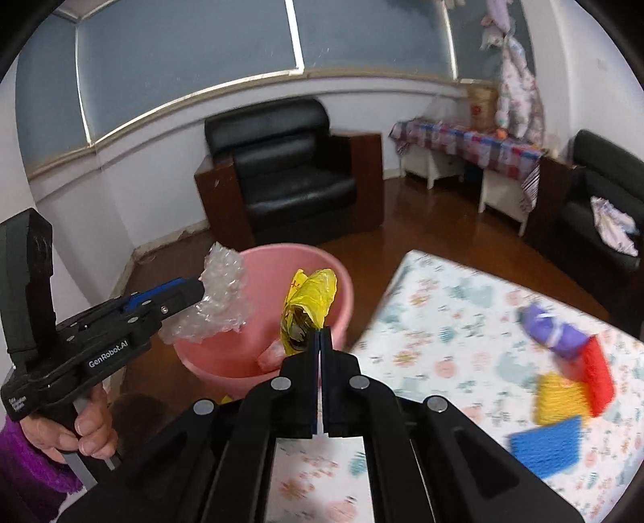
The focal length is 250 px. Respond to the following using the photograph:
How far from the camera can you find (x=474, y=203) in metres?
1.510

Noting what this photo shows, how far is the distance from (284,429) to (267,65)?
1857 mm

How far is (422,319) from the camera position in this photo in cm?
26.6

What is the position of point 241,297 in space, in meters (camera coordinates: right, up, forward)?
(-0.066, -0.021, 0.202)

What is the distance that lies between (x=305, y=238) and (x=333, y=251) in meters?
0.153

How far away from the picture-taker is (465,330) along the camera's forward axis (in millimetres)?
242

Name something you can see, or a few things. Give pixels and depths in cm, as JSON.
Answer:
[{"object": "yellow wrapper", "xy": [308, 308], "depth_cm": 12.9}]

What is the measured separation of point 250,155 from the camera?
1294 mm

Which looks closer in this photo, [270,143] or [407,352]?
[407,352]

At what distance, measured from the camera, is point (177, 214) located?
1581 millimetres

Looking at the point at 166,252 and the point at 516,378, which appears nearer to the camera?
the point at 516,378

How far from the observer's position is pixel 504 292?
260 mm

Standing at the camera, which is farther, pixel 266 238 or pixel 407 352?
pixel 266 238

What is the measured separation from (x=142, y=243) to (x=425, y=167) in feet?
7.634

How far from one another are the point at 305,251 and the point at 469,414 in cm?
28.4

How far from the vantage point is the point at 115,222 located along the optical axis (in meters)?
1.288

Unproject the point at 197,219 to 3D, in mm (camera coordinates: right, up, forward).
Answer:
(-923, 402, 1670)

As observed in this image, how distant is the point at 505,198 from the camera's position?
1.166 metres
